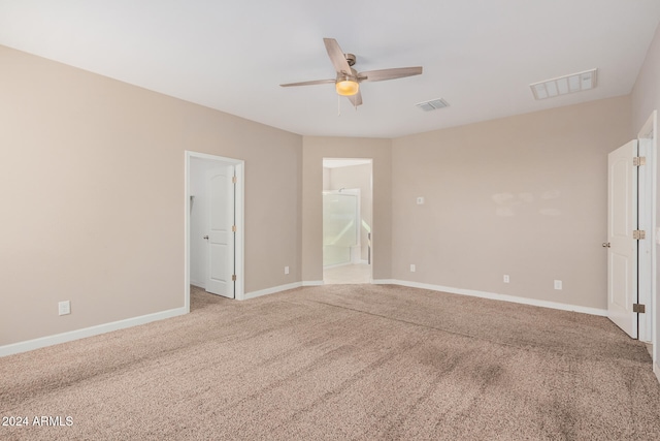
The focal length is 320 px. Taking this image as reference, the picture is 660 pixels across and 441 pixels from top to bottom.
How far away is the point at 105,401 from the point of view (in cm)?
202

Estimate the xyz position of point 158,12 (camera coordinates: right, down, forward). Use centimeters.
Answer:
(-121, -146, 225)

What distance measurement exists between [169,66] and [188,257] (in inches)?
84.9

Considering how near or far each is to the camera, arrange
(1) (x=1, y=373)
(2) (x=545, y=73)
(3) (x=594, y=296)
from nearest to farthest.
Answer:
(1) (x=1, y=373) → (2) (x=545, y=73) → (3) (x=594, y=296)

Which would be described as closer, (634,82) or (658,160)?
(658,160)

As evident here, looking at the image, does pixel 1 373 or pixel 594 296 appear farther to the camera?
pixel 594 296

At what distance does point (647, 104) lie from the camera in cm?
287

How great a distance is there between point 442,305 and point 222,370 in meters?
3.03

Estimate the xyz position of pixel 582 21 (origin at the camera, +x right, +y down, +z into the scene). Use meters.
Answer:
(1.84, -1.45, 2.33)

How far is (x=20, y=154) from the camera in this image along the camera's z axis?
9.02 ft

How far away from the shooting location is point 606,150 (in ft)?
12.7

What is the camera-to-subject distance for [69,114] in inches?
119

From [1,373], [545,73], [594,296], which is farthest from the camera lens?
[594,296]

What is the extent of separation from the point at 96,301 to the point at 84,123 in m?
1.76

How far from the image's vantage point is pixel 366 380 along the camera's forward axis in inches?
89.3

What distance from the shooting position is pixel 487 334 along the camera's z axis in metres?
3.22

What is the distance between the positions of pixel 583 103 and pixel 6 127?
6055 millimetres

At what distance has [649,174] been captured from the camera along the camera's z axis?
2949 mm

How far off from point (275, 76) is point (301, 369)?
2.73 m

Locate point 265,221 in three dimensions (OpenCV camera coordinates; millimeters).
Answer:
(-1005, 16, 4969)

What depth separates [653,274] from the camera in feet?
8.21

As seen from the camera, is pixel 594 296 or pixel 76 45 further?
pixel 594 296

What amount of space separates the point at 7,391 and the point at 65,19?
103 inches
